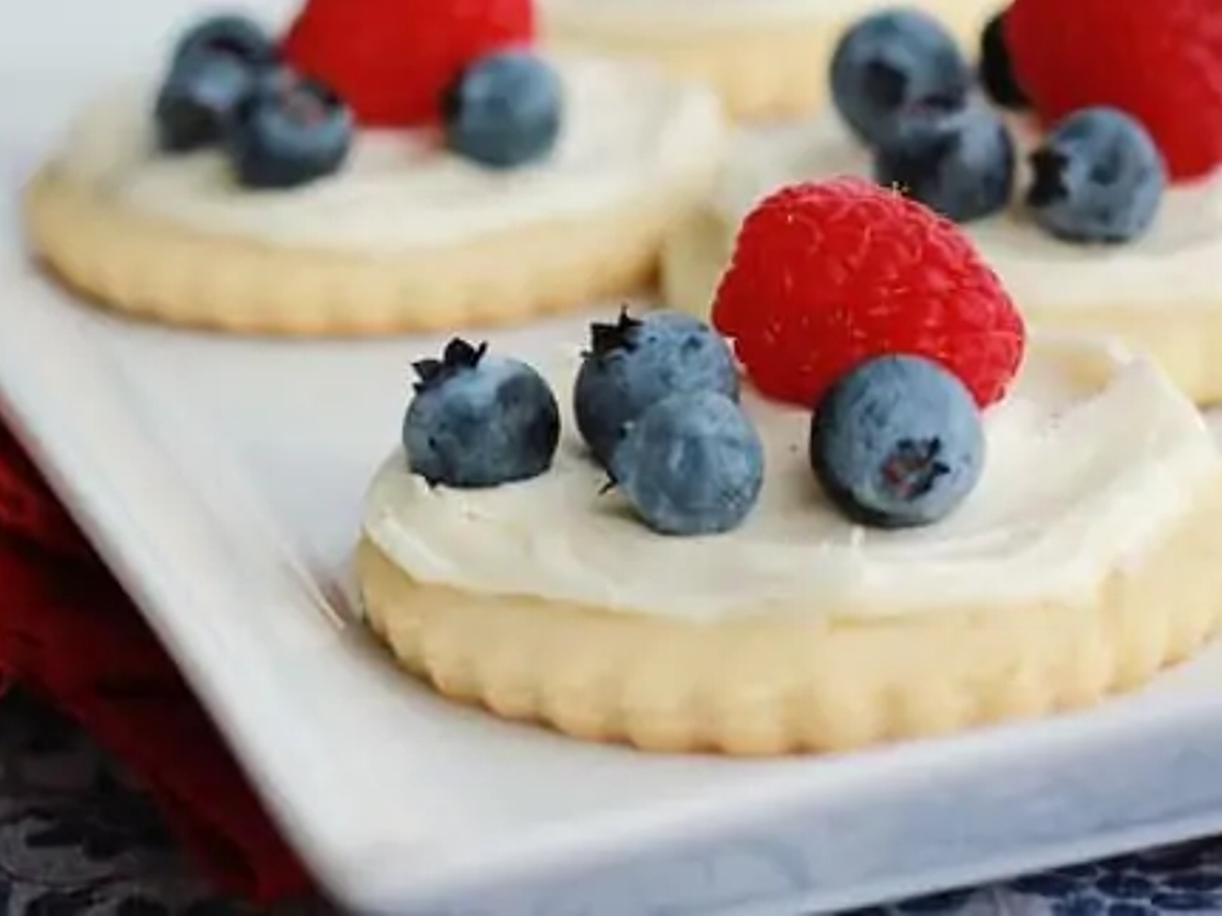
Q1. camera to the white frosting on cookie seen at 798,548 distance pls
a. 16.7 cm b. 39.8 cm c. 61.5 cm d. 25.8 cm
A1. b

